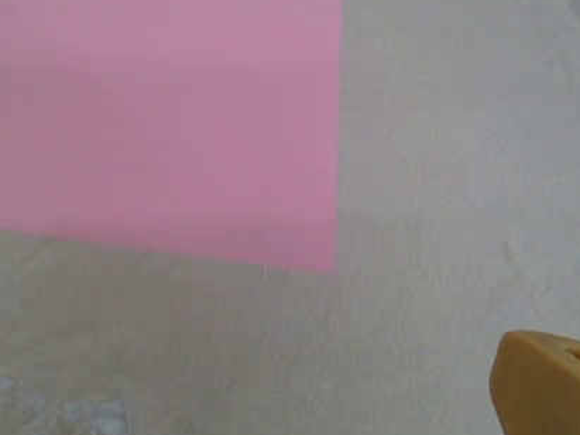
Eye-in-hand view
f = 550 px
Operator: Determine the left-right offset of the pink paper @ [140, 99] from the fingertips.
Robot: 3 cm left
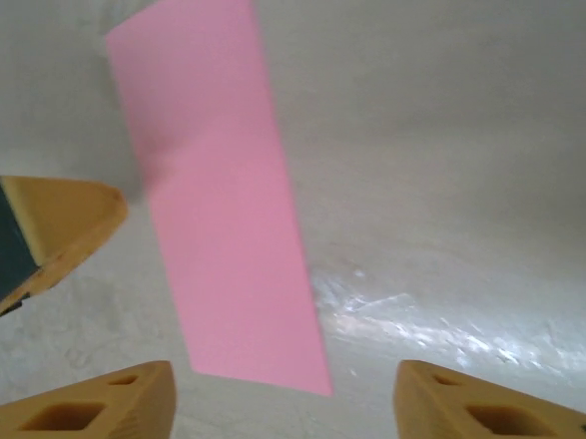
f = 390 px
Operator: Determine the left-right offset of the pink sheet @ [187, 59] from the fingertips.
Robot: 5 cm left
